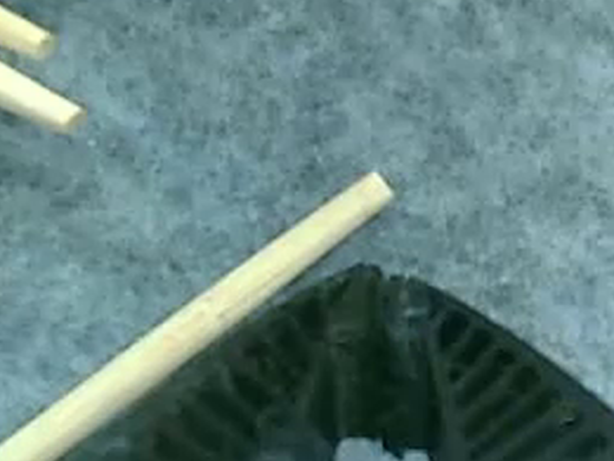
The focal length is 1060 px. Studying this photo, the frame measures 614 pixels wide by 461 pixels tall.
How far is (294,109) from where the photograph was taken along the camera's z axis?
0.14 m

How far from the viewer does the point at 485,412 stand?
100 millimetres

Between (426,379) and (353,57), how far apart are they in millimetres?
52

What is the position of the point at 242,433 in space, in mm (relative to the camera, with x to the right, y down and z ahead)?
(-6, 18, 100)

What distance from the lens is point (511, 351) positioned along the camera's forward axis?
4.28 inches

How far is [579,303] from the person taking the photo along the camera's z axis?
13.9 centimetres

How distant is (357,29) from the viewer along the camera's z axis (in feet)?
0.47

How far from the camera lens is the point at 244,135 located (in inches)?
5.67

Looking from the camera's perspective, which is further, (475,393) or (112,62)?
(112,62)

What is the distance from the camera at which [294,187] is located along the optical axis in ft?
0.47

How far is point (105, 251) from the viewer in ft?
0.48

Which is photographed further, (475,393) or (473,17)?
(473,17)

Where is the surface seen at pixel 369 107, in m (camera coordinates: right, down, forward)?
(0.008, -0.016, 0.143)

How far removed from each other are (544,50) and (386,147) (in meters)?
0.03

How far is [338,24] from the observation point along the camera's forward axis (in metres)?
0.14

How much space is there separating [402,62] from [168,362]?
0.05 meters

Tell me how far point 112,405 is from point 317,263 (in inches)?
1.19

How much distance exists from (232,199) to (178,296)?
0.01 meters

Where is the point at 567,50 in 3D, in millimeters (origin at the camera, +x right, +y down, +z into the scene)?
(35, -24, 140)

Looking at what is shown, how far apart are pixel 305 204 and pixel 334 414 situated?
42mm

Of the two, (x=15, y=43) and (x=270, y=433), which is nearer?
(x=270, y=433)
